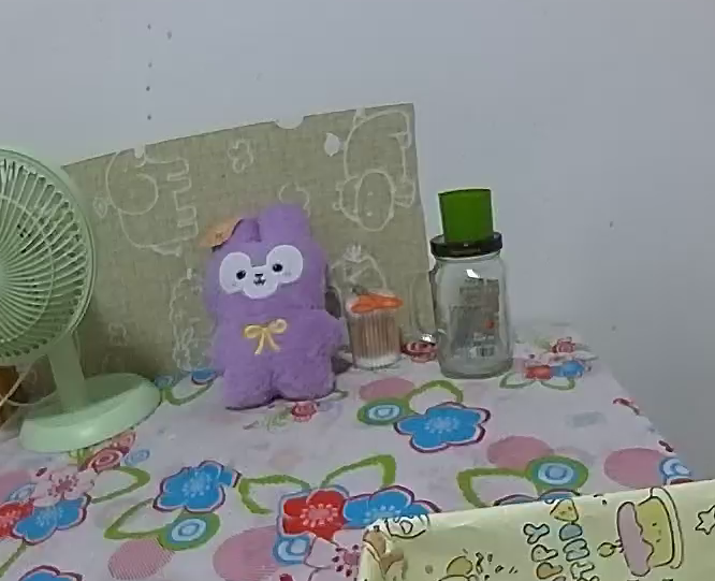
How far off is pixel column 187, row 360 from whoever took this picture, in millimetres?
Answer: 810mm
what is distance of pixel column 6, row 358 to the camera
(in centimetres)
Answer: 59.6cm
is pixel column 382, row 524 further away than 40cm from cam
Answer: no
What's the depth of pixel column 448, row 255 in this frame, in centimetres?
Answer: 64.1cm
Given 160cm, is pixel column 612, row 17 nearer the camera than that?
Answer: yes
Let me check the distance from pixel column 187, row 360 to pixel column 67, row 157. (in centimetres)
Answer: 29.8cm
